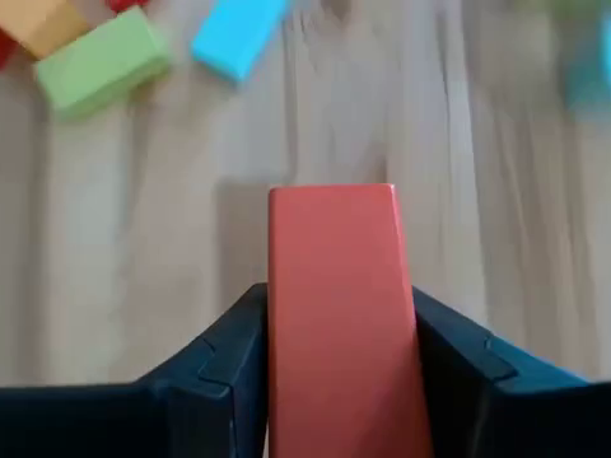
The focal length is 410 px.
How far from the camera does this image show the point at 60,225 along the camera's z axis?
20.8 cm

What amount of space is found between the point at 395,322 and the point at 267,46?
0.179m

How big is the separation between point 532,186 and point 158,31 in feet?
0.681

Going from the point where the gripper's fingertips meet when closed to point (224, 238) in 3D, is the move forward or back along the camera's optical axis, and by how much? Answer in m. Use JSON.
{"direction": "forward", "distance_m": 0.097}

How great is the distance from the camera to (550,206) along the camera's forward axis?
8.13 inches

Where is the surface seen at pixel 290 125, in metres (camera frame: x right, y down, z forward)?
(-0.007, -0.053, 0.211)

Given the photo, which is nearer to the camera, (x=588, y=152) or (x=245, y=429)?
(x=245, y=429)

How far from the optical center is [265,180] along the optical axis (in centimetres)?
20.9

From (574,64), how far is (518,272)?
0.347 ft

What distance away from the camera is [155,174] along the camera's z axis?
210 millimetres

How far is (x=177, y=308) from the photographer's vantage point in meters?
0.204

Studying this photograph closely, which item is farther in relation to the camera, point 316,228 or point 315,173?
point 315,173

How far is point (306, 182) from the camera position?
208 millimetres

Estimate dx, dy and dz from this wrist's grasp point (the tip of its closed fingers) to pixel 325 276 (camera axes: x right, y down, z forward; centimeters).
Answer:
(-0.5, -0.9, -2.6)

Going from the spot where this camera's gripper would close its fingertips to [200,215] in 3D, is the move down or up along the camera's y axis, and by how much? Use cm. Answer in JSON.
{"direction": "up", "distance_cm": 2.5}

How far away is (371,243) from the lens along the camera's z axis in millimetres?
86

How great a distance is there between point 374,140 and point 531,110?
8.1 cm

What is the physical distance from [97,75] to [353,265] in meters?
0.180

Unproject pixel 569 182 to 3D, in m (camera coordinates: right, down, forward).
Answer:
(0.131, -0.023, 0.207)

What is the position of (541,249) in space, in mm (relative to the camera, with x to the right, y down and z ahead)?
(116, 10, 205)

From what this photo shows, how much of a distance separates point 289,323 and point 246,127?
15.1 cm

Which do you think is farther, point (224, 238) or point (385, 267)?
point (224, 238)

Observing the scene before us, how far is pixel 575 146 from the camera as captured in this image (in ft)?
0.685

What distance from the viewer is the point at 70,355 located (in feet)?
0.664

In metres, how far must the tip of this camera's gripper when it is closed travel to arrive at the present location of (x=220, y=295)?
0.109
